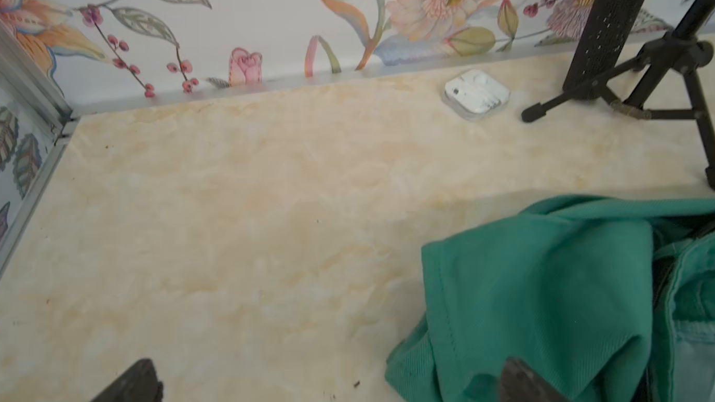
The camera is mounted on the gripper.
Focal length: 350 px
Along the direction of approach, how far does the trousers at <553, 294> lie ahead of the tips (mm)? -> 115
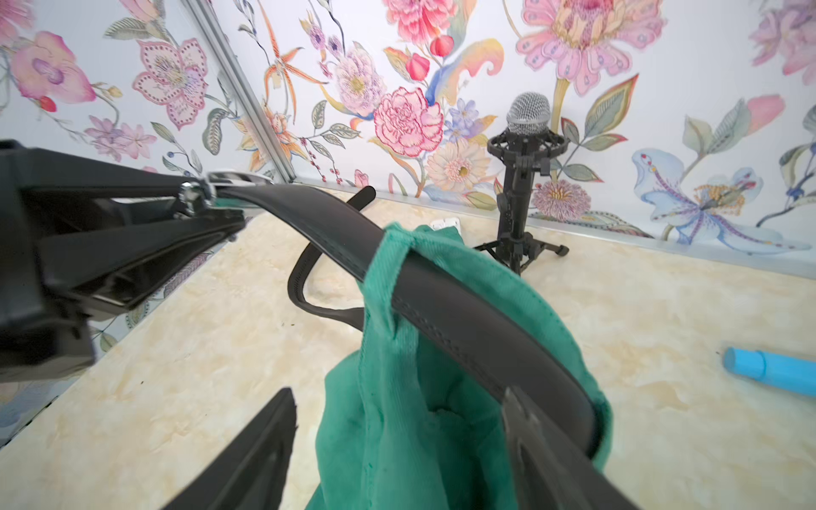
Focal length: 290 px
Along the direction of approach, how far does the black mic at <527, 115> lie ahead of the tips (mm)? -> 311
